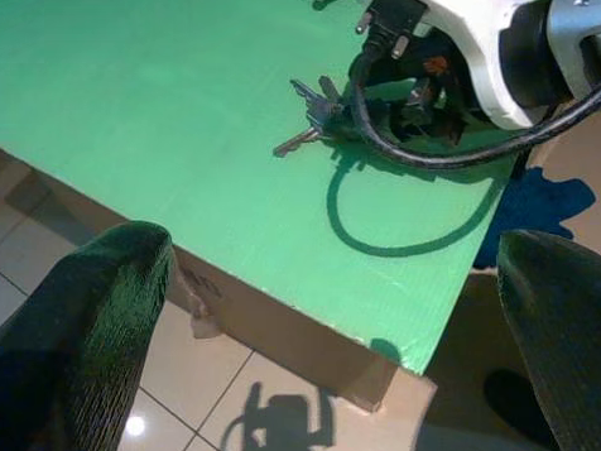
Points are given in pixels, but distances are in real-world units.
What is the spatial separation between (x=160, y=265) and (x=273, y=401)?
69.6 centimetres

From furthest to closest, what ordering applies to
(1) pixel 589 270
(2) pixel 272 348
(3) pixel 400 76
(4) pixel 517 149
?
1. (2) pixel 272 348
2. (3) pixel 400 76
3. (4) pixel 517 149
4. (1) pixel 589 270

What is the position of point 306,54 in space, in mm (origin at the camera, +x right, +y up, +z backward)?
(4, 114, -339)

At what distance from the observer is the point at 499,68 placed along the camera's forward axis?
205 mm

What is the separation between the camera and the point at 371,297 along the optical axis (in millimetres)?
255

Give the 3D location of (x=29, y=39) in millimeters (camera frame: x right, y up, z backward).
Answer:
(-201, 138, -367)

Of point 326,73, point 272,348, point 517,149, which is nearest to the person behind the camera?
point 517,149

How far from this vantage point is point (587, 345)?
0.239 feet

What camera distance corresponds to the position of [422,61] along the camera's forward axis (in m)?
0.212

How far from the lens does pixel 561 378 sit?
8.0 cm

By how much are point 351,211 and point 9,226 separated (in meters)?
0.808

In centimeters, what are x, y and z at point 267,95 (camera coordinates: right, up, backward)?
(-2.2, 8.3, -32.3)

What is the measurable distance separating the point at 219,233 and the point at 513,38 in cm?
16.9

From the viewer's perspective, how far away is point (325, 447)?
0.713 metres

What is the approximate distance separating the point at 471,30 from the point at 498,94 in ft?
0.099

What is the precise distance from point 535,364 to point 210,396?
2.364ft

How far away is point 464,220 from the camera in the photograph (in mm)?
272

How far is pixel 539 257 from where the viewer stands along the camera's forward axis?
0.087 m

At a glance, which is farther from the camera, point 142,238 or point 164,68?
point 164,68

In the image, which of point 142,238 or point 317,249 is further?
point 317,249

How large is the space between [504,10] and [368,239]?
0.125 meters

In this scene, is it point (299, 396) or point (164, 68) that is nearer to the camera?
point (164, 68)

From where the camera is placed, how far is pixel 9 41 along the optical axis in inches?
14.49
